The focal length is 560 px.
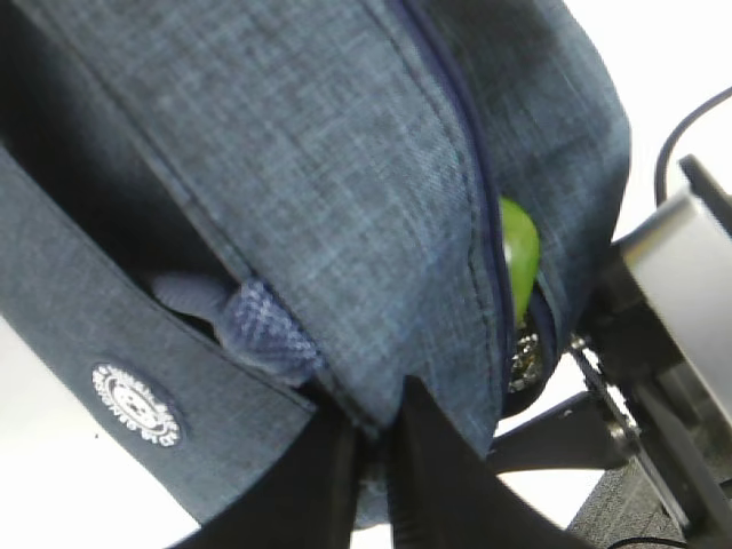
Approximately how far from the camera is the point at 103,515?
8.94 inches

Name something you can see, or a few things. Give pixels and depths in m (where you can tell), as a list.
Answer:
- cucumber (522, 252)
- lunch bag (343, 173): 0.097 m

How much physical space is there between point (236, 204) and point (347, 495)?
4.7cm

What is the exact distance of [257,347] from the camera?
0.093 metres

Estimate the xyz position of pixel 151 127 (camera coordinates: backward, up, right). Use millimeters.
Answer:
(-87, 20, -33)

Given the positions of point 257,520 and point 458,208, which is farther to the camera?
point 458,208

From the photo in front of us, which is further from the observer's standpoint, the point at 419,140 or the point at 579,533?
the point at 579,533

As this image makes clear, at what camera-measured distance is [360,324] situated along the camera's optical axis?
0.315 ft

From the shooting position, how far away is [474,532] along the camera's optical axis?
6.5 cm

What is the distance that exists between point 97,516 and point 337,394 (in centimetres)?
18.5

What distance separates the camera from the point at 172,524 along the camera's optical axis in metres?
0.235

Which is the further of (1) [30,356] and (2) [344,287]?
(1) [30,356]

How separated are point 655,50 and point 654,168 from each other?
0.361 ft

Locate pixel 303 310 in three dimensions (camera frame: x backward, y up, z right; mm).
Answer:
(-92, -9, -10)

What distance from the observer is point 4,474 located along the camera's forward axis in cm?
21.9

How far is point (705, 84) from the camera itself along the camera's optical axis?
442mm

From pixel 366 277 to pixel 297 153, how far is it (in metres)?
0.024

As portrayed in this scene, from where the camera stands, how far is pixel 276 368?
94 mm
